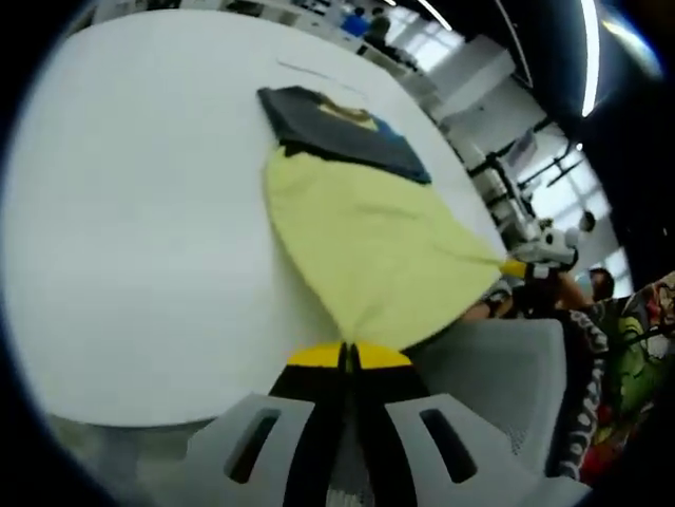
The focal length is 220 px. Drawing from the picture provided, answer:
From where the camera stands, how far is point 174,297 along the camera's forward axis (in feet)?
0.40

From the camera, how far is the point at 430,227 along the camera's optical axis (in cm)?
33.1

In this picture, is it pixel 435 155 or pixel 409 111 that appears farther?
pixel 409 111

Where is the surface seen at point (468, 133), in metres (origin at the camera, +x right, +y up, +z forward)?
(2.480, 2.337, 3.642)

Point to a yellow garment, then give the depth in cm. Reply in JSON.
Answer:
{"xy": [369, 231], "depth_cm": 24.1}

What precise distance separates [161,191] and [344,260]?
0.582 ft

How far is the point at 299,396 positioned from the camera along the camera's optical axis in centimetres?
6.4

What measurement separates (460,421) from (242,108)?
13.72 inches

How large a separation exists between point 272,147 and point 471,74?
445.1 cm

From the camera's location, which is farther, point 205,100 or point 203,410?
point 205,100

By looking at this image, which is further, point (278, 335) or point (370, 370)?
point (278, 335)

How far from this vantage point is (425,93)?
209.7cm

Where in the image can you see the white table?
[138, 231]

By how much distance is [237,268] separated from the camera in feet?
0.52

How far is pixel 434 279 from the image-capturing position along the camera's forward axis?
254mm

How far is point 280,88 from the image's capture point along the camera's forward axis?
0.966 feet

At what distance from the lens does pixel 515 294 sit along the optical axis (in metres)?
0.89

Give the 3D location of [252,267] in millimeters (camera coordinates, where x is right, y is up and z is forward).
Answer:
(-74, -15, 166)

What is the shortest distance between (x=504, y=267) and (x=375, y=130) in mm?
360
